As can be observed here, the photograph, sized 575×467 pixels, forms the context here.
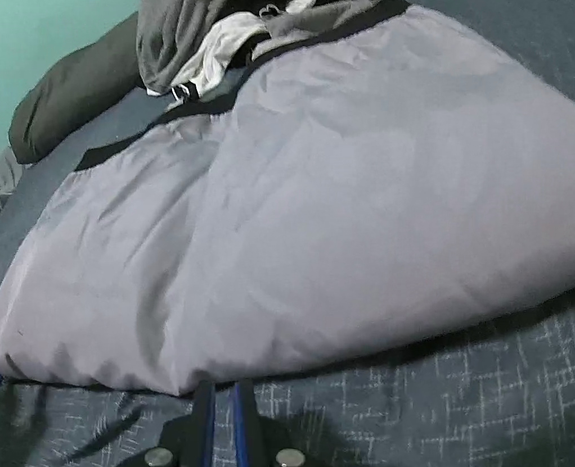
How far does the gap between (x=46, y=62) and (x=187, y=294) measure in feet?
4.509

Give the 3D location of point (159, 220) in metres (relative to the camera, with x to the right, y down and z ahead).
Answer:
(-0.084, -0.011, 0.219)

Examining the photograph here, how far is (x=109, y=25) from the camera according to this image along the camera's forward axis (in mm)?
937

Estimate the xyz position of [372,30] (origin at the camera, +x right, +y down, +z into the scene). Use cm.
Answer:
(8.5, -19.1, 27.7)

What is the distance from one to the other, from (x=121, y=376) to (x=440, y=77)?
25.6 centimetres

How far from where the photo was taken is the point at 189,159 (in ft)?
0.906

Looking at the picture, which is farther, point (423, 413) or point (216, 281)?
point (216, 281)

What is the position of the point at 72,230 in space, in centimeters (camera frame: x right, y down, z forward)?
(-16.5, -0.8, 23.4)

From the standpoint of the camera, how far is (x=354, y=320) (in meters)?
0.132

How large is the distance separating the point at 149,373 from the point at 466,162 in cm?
18.3

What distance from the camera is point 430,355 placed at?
136 millimetres

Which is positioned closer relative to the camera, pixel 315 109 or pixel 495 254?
pixel 495 254

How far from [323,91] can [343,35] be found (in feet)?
0.388

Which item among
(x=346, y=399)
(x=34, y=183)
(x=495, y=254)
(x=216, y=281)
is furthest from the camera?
(x=34, y=183)

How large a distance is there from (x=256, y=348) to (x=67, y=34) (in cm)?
134.7

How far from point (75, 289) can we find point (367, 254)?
0.190 meters

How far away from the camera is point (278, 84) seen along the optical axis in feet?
0.890

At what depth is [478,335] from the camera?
0.131m

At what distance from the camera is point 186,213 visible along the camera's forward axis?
0.227 metres

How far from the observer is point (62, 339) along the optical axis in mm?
195

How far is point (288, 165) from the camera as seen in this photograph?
18.2 centimetres

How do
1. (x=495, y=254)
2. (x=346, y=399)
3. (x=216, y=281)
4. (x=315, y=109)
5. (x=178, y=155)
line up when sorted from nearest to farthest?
(x=495, y=254) < (x=346, y=399) < (x=216, y=281) < (x=315, y=109) < (x=178, y=155)

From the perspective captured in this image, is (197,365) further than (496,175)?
Yes
